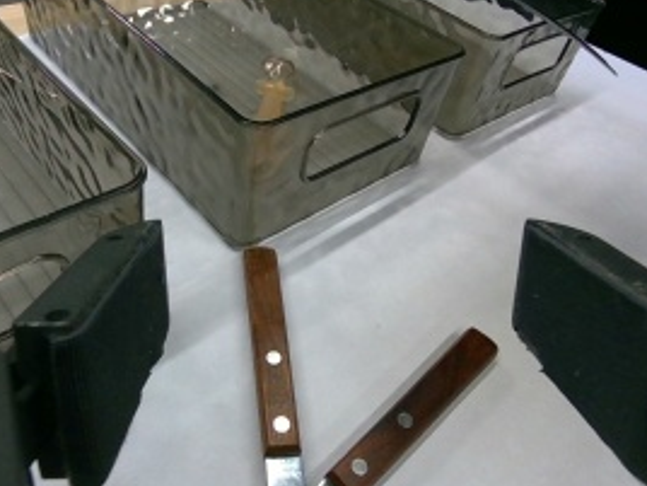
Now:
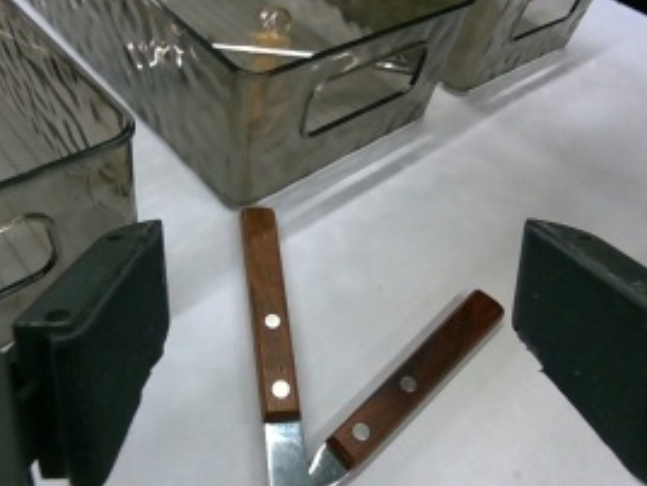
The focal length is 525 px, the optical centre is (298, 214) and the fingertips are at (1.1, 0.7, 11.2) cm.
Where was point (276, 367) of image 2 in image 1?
[276, 403]
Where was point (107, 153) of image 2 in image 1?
[119, 198]
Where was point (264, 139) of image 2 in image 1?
[267, 183]
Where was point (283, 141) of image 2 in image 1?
[285, 185]
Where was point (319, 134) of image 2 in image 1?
[319, 177]
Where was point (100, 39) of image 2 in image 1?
[112, 88]
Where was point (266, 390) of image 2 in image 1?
[268, 425]
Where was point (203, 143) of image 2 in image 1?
[209, 187]
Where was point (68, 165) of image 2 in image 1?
[82, 209]
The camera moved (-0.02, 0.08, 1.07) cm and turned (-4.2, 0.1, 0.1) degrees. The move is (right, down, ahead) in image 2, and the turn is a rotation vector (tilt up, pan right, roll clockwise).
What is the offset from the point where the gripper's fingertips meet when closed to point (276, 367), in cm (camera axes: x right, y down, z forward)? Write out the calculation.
In image 1: (276, 403)
Lens distortion: small
Corrected for the turn = (276, 403) rotated by (4.2, -0.1, -0.1) degrees = (276, 361)
Shift in y = 361 - 367 = -6 px, too small to triangulate
Depth by eye ≈ 18.9 cm
Right of the camera = (x - centre x) · depth / focal length = (276 - 298) · 18.9 / 525 = -0.8 cm
Down from the camera = (y - centre y) · depth / focal length = (367 - 214) · 18.9 / 525 = 5.5 cm
From the fingertips = (right, down, depth) - fingertips = (-0.8, 5.5, 18.9) - (1.1, 0.7, 11.2) = (-1.9, 4.8, 7.7) cm
Between the fingers? no
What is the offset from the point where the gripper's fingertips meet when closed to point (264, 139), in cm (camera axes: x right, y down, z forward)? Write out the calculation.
In image 1: (267, 183)
Lens distortion: small
Corrected for the turn = (267, 183) rotated by (4.2, -0.1, -0.1) degrees = (266, 144)
Shift in y = 144 - 139 = 5 px, too small to triangulate
Depth by eye ≈ 22.2 cm
Right of the camera = (x - centre x) · depth / focal length = (264 - 298) · 22.2 / 525 = -1.4 cm
Down from the camera = (y - centre y) · depth / focal length = (139 - 214) · 22.2 / 525 = -3.2 cm
From the fingertips = (right, down, depth) - fingertips = (-1.4, -3.2, 22.2) - (1.1, 0.7, 11.2) = (-2.5, -3.9, 11.0) cm
Between the fingers? no
